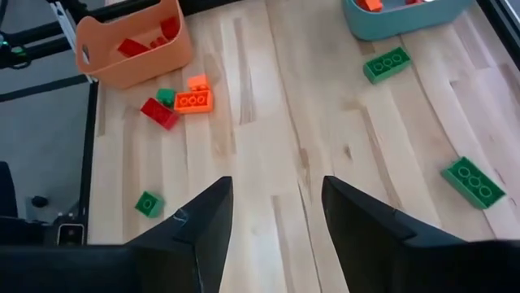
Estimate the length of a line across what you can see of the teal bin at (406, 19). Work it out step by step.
Actual span ~ 17.4 cm
Edge pixels: (346, 20), (453, 20)
Span in the image = 453 - 346 = 107 px
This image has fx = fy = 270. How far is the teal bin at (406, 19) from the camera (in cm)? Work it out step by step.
Distance from the camera = focal length * actual span / span in the image = 270 * 17.4 / 107 = 43.9 cm
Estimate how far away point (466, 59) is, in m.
0.42
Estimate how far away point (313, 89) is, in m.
0.45
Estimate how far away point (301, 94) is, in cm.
45.2
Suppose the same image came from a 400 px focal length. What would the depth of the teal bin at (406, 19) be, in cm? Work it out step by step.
Distance from the camera = focal length * actual span / span in the image = 400 * 17.4 / 107 = 65.0 cm
